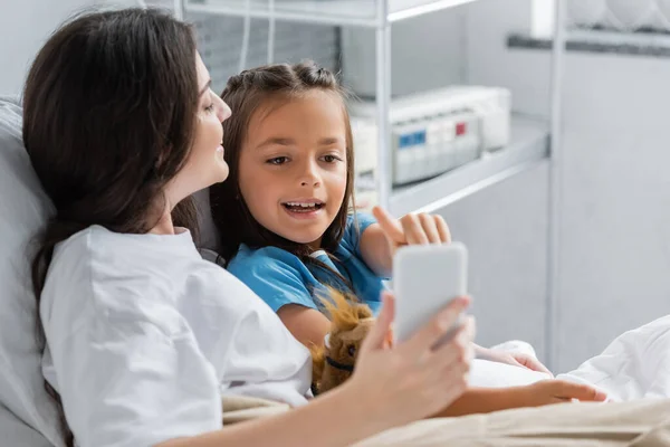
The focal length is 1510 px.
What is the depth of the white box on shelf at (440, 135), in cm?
216.6
